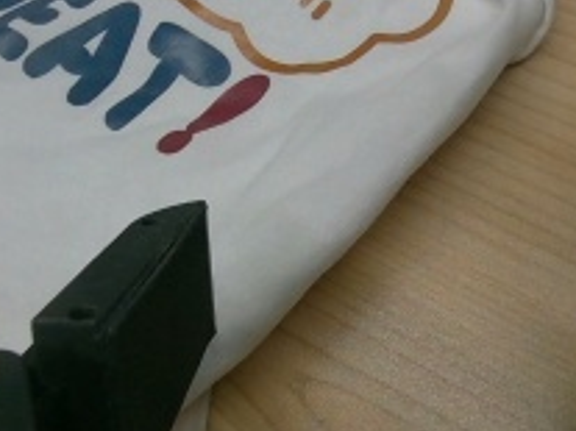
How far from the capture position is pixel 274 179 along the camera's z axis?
0.506 feet

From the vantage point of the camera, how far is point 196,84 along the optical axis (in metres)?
0.177

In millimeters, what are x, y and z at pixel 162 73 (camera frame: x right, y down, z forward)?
(-36, -42, 182)

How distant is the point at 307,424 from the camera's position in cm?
12.4

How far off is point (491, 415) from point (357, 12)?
0.397 feet

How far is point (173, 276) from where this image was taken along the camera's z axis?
8.3 cm

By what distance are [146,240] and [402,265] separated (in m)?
0.068

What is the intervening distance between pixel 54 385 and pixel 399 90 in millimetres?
117

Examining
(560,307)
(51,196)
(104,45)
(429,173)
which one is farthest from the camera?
(104,45)

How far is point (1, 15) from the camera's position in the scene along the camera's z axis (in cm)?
21.1

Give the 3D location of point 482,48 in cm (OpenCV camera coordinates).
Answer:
(5.1, -4.4, 15.1)

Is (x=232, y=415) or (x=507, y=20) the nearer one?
(x=232, y=415)

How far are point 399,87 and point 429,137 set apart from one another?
0.019m

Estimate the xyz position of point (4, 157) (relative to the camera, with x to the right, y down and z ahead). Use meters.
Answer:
(-0.077, -0.016, 0.178)

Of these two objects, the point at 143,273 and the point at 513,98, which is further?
the point at 513,98

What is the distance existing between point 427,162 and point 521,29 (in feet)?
0.149

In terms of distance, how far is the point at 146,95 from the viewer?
0.179 meters

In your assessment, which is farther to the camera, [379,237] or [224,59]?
[224,59]

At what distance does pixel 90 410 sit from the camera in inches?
2.69

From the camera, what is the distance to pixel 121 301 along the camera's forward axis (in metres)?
0.072

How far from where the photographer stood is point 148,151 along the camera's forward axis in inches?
6.63

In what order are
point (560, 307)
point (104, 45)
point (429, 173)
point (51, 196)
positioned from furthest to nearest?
point (104, 45)
point (51, 196)
point (429, 173)
point (560, 307)
